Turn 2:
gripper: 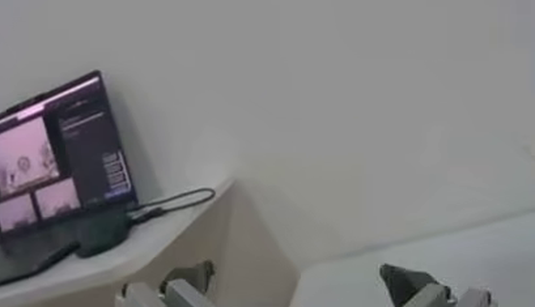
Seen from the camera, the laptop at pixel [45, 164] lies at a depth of 84.2 centimeters.
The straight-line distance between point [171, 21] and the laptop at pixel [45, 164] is 37.6 centimeters.
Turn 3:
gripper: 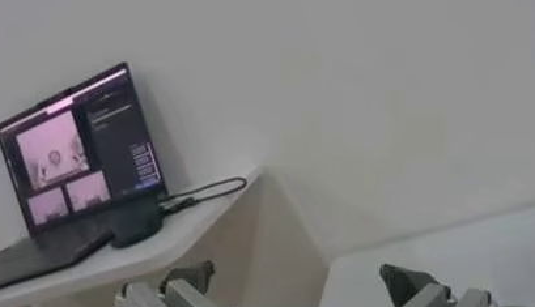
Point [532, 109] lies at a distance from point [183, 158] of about 58.5 centimeters.
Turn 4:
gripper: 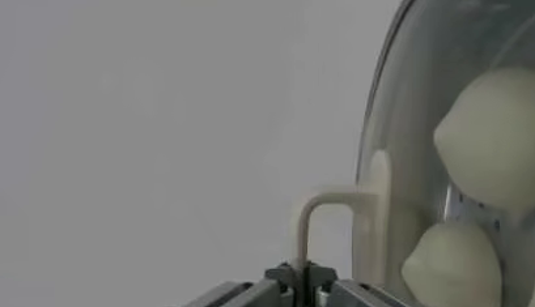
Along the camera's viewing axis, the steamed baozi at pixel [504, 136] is 23.2 centimeters out.
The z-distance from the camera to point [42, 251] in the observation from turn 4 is 50.6 centimeters.
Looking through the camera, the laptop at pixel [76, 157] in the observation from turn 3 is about 84.9 centimeters away.
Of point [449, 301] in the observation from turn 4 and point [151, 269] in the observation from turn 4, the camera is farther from point [151, 269] in the observation from turn 4.
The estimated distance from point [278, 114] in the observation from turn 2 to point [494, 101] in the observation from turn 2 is 33.8 centimeters.
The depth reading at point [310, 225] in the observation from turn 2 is 75.6 centimeters.
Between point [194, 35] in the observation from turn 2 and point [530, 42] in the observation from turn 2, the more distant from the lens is point [194, 35] in the observation from turn 2.
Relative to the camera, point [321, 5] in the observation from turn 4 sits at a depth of 49.7 centimeters.
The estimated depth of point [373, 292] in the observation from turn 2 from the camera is 61.3 centimeters.
